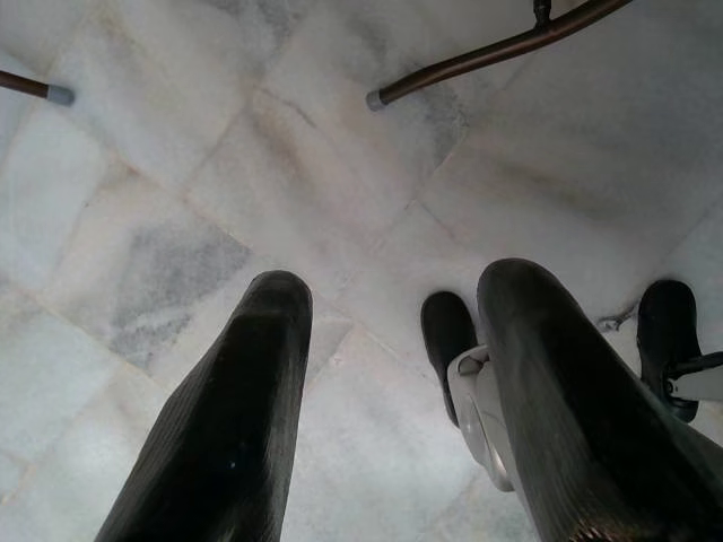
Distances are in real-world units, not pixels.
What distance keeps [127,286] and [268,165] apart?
27.8 centimetres

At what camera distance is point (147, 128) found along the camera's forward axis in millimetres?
671

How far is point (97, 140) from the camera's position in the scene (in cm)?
67.7

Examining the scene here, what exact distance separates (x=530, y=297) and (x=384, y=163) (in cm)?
58.5

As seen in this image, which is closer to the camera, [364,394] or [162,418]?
[162,418]

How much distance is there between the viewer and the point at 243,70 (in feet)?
2.160

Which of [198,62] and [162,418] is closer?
[162,418]

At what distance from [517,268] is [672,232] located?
659 mm

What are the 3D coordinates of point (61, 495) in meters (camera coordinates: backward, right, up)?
(-0.704, -0.471, -0.348)

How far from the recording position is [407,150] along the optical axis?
2.116ft

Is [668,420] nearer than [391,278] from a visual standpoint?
Yes

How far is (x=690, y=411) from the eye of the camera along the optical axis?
63.0 centimetres

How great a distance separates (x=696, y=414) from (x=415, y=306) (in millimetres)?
433

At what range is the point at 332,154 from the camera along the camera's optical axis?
0.652 m

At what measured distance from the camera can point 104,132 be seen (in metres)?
0.676

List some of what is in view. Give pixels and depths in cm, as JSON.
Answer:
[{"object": "pale tiled floor", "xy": [170, 169], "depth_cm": 67.0}]

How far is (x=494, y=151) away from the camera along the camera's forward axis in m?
0.637

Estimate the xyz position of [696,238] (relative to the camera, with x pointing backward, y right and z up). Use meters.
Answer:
(-0.623, 0.450, 0.042)
